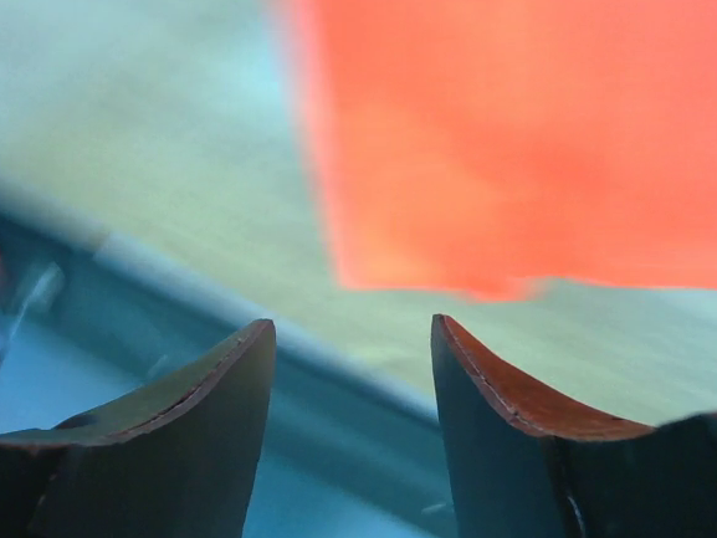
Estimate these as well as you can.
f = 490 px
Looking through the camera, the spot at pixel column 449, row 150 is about 9 inches away.
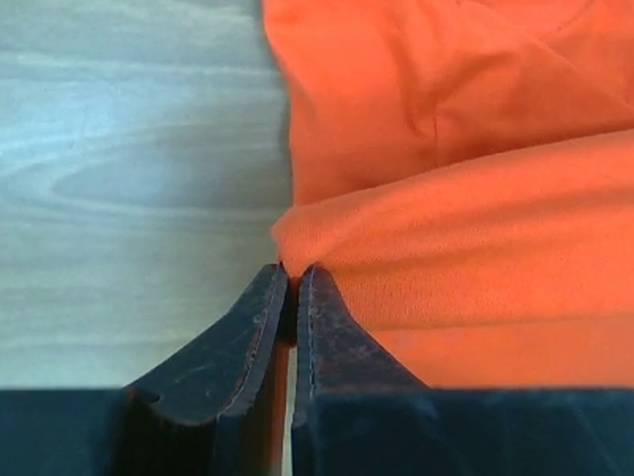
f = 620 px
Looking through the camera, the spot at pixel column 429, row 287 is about 6 inches away.
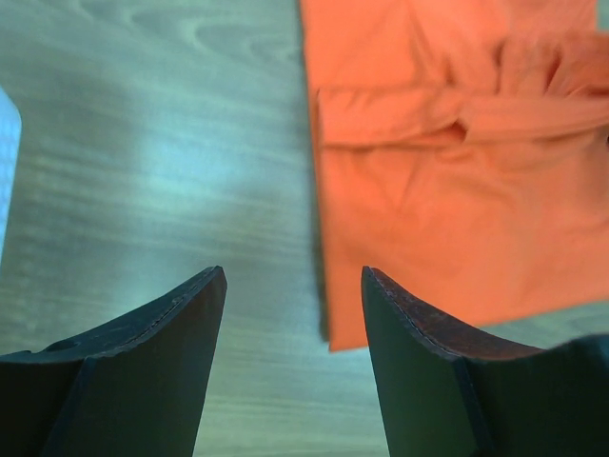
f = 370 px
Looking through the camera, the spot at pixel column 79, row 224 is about 9 inches away.
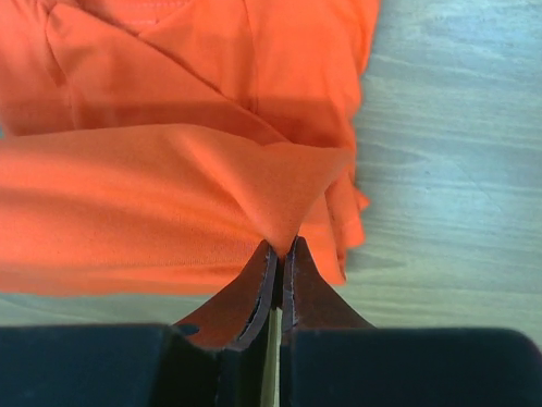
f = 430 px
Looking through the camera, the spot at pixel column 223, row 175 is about 6 inches away.
